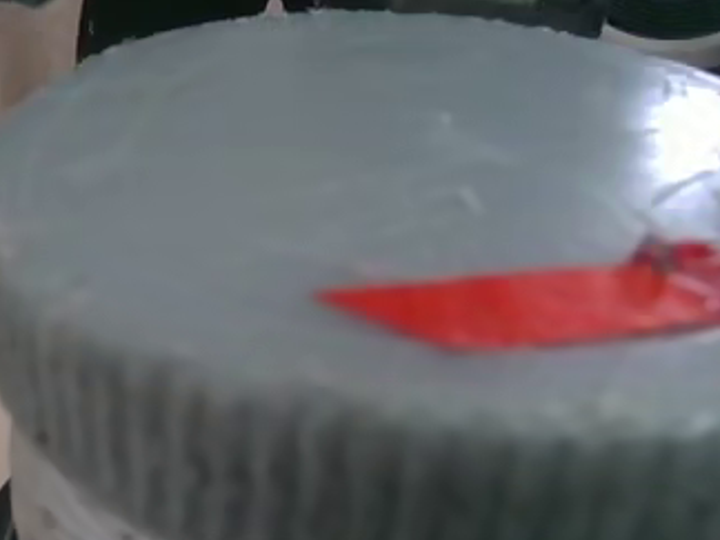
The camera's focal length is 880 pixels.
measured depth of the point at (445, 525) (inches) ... 1.9
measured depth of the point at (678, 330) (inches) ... 2.1
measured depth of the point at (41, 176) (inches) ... 2.3
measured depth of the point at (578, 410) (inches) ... 1.9
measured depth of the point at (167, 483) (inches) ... 2.0
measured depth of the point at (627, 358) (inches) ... 2.0
